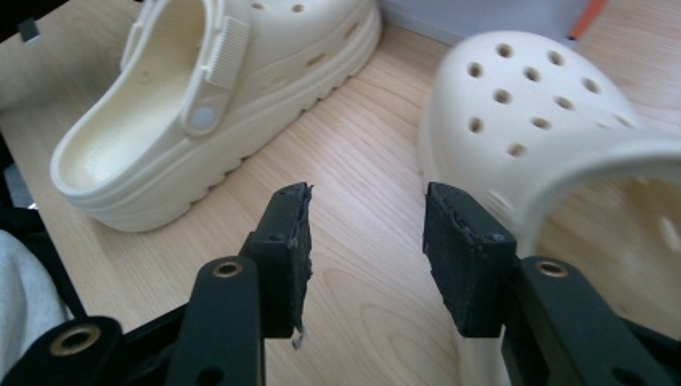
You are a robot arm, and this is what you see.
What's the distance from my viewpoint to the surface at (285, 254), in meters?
0.075

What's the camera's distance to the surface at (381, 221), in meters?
0.214

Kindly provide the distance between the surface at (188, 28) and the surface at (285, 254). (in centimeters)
22.9

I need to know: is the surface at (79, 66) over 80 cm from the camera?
no

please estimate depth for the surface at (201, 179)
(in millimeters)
236

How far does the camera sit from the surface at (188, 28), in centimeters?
24.0

